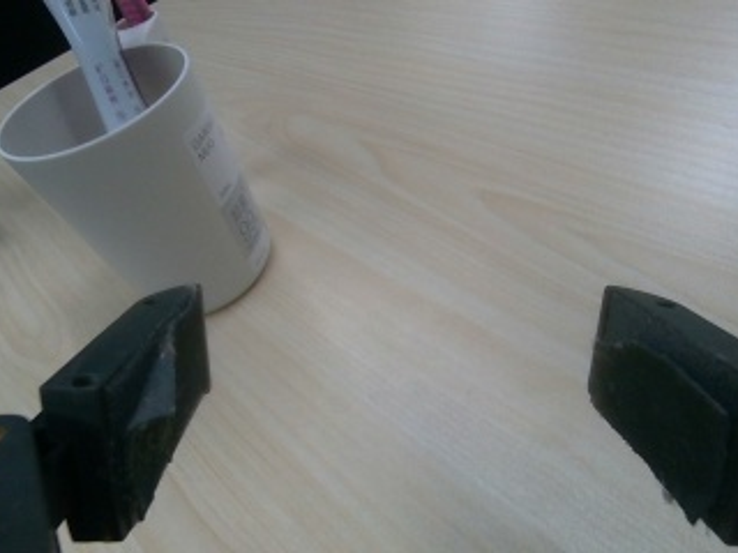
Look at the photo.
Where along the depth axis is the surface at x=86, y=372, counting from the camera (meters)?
The depth is 0.065 m.

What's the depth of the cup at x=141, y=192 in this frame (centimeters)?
The cup at x=141, y=192 sits about 17.8 cm away.

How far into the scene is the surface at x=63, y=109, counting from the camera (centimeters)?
Somewhere near 20.4 cm.

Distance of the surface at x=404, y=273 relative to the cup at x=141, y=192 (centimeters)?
Around 11.3 cm.

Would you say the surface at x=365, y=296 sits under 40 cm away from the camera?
yep

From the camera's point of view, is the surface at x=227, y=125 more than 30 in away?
nope

